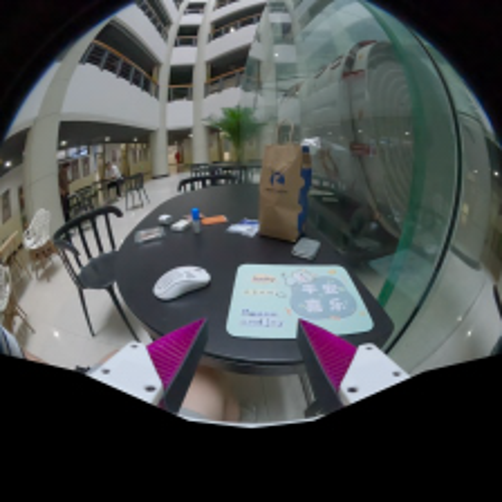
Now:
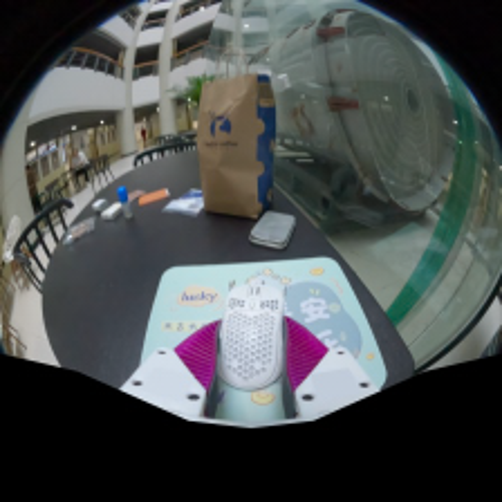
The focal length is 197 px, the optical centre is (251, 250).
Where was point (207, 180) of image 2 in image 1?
[264, 213]
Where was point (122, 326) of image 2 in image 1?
[212, 292]
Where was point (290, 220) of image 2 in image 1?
[317, 243]
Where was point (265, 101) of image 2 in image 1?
[306, 165]
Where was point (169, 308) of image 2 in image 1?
[246, 283]
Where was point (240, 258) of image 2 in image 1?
[287, 262]
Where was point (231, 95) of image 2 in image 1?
[286, 159]
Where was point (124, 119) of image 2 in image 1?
[157, 140]
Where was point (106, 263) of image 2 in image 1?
[188, 258]
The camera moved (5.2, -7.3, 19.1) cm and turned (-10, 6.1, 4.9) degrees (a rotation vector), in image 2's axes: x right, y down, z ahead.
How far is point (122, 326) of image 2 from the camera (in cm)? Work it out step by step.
In image 1: (212, 292)
Lens distortion: too large to triangulate
Depth by eye ≈ 19.9 cm
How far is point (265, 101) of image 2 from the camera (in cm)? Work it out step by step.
In image 1: (306, 165)
Lens distortion: too large to triangulate
Depth by eye ≈ 25.5 cm
